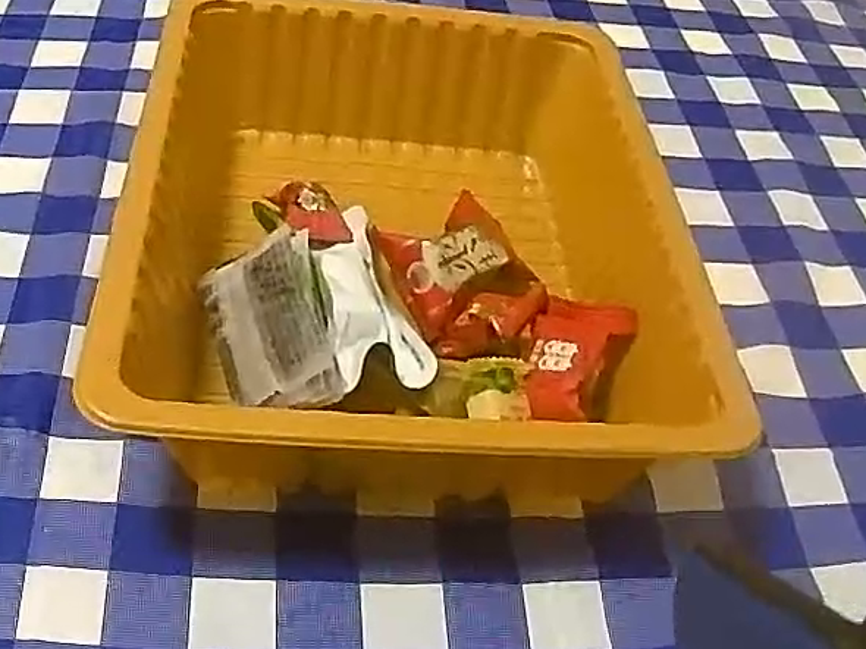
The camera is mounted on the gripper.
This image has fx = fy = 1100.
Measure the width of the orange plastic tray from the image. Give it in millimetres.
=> About 215 mm.
